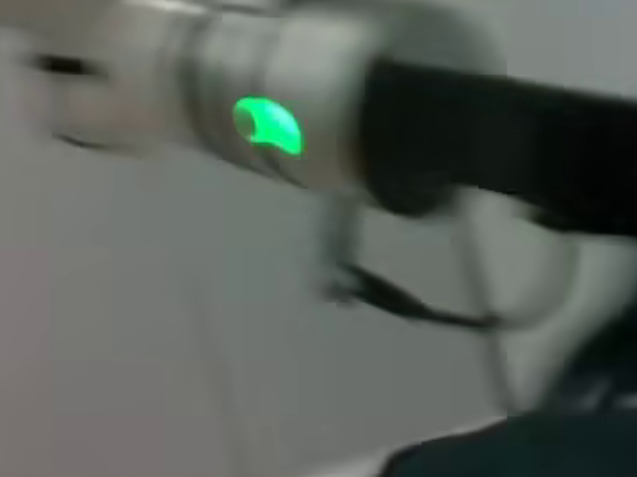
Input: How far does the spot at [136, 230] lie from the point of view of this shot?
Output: 1.22 meters
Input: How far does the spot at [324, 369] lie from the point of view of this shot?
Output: 1.30 meters
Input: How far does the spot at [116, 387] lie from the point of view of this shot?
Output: 1.27 meters
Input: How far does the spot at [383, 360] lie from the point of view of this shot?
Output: 1.31 meters
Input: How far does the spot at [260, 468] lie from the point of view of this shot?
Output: 1.32 meters
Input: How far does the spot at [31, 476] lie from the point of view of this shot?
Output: 1.28 meters
